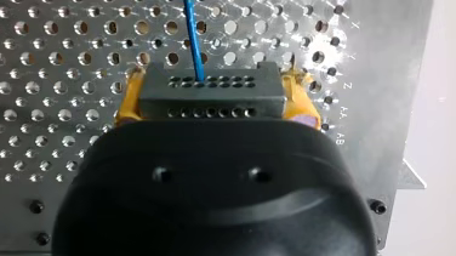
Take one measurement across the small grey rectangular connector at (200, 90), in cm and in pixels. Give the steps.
True size ≈ 4.7 cm
Edge pixels: (141, 90), (283, 90)
Size in the image = 283 − 141 = 142 px
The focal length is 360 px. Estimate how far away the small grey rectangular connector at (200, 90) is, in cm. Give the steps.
Depth = focal length × true size / size in the image = 360 × 4.7 / 142 = 11.9 cm
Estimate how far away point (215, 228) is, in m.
0.068
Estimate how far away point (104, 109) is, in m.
0.266
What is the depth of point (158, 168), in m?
0.079
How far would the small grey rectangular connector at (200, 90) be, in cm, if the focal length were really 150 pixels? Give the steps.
Depth = focal length × true size / size in the image = 150 × 4.7 / 142 = 5.0 cm
